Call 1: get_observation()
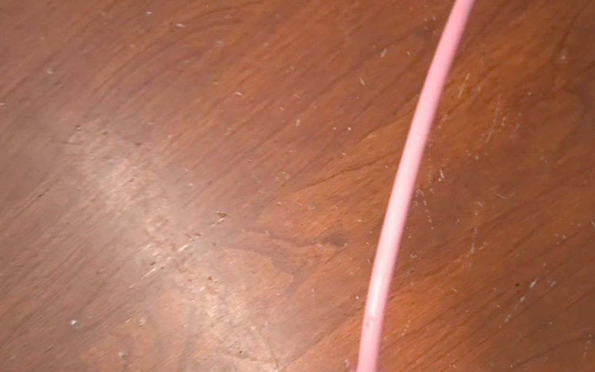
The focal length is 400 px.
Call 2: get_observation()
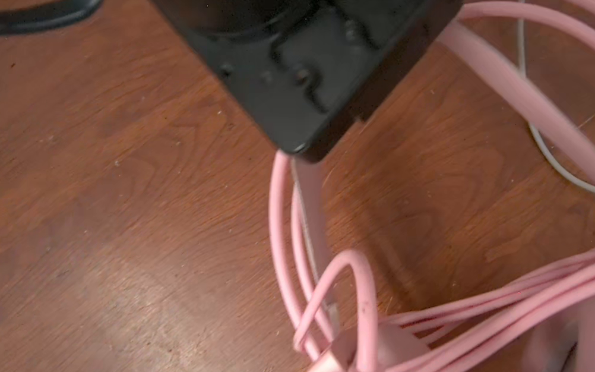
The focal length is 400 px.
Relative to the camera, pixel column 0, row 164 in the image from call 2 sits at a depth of 31 centimetres.
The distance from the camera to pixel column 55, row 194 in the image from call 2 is 30 centimetres.
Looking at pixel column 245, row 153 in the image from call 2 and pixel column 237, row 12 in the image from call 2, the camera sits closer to pixel column 237, row 12 in the image from call 2.
